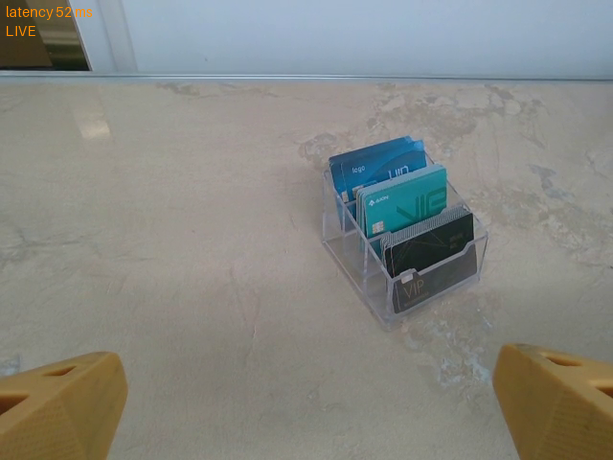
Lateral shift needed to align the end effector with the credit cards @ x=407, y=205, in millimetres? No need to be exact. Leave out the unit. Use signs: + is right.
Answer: +82
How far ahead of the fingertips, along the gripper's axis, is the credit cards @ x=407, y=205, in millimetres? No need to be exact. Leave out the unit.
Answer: 209
